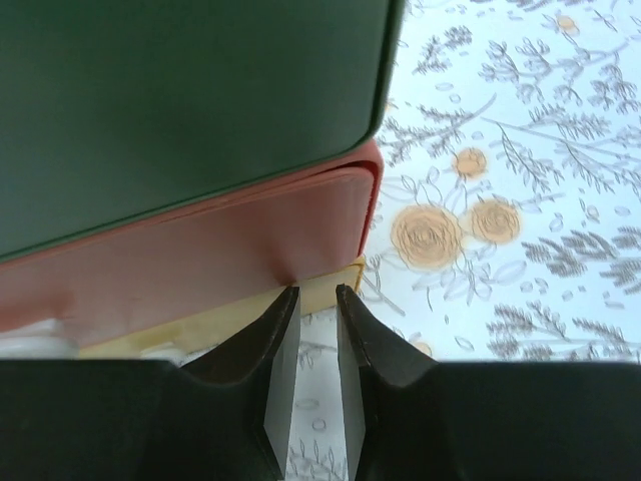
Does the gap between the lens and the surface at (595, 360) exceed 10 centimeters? Yep.
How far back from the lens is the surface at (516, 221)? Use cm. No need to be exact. 22 centimeters.
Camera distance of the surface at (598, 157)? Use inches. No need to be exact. 9 inches.
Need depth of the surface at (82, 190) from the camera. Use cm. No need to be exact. 8 centimeters.
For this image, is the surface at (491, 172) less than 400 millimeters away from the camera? Yep.
